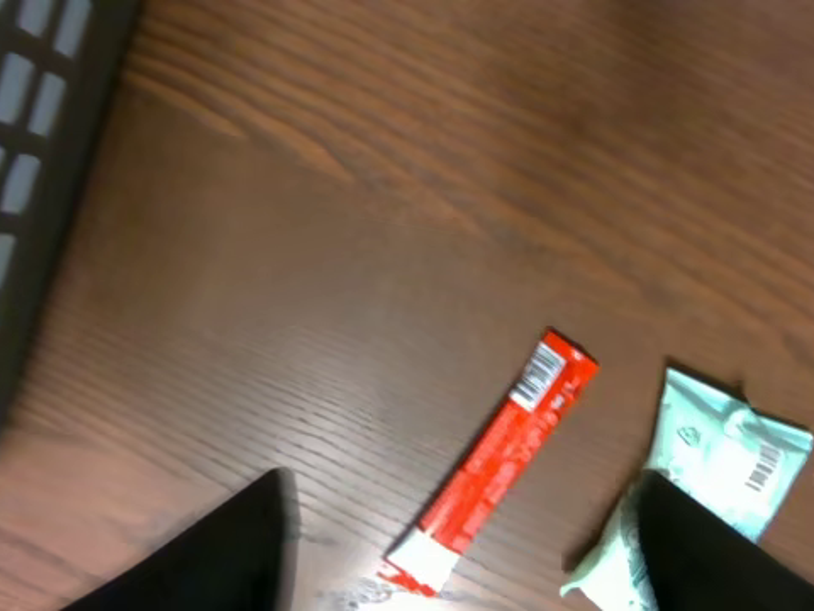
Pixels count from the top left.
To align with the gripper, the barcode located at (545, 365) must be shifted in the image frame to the left.
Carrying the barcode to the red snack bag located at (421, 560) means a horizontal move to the left in the frame.
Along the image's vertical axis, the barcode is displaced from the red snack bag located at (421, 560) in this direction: up.
